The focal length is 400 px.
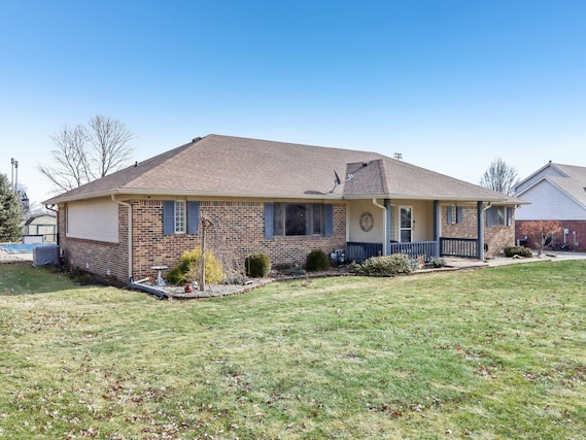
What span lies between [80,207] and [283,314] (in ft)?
38.9

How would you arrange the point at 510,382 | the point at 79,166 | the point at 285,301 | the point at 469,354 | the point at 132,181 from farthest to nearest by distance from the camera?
the point at 79,166 → the point at 132,181 → the point at 285,301 → the point at 469,354 → the point at 510,382

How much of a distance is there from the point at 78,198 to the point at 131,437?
43.7 feet

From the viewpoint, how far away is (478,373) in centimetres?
527

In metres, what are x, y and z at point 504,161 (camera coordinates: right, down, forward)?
(34.14, -9.51, 65.59)

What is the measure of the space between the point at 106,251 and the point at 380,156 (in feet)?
46.9

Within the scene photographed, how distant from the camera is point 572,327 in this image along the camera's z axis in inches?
296

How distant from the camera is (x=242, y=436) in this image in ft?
12.2

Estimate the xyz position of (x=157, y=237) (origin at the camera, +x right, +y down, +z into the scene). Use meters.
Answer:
(-4.13, 0.53, 12.11)

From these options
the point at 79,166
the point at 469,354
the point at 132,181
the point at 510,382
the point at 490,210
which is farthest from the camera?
the point at 79,166

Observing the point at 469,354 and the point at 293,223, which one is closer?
the point at 469,354

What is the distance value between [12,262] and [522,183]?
3957 cm

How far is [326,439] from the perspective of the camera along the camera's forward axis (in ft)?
12.1

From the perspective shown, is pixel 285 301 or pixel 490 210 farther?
pixel 490 210

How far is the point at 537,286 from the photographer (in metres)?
11.9

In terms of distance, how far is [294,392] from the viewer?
4669 millimetres

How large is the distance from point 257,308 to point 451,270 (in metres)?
9.11

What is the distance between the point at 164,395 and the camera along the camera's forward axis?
4565 mm

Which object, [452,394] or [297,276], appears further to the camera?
[297,276]

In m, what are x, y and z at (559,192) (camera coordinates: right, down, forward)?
(18.25, -1.91, 27.82)

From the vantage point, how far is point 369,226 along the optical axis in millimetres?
15968

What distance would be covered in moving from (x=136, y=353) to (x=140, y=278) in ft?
20.6

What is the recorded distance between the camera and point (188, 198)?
41.5 feet
